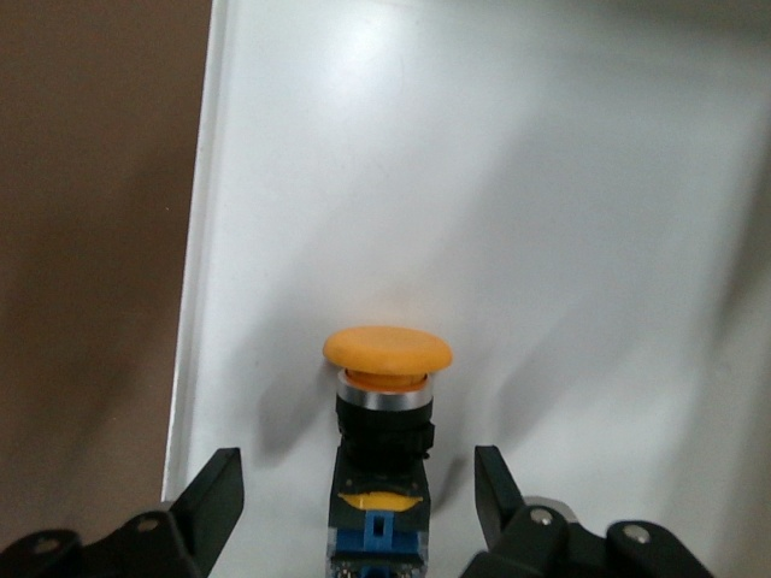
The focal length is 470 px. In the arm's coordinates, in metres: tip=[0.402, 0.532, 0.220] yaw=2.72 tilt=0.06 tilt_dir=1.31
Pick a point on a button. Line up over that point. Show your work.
Button: pixel (386, 416)
Spot straight below the gripper: (357, 460)
Gap right in the picture ≈ 0.010 m
Gap up in the picture ≈ 0.026 m
Picture right, in the arm's axes = (cos(yaw), sin(yaw)) = (cos(2.72), sin(2.72)) = (-0.912, 0.409)
Picture up, in the arm's axes = (-sin(yaw), cos(yaw)) = (-0.409, -0.912)
Move = gap right × picture right + gap up × picture up = 0.010 × (-0.912, 0.409) + 0.026 × (-0.409, -0.912) = (-0.020, -0.020) m
New position = tip + move = (0.402, 0.532) + (-0.020, -0.020) = (0.382, 0.512) m
Length of the move = √((-0.020)² + (-0.020)²) = 0.028 m
Lined up before the move (within 0.02 m)? 0.028 ≥ 0.02, so no
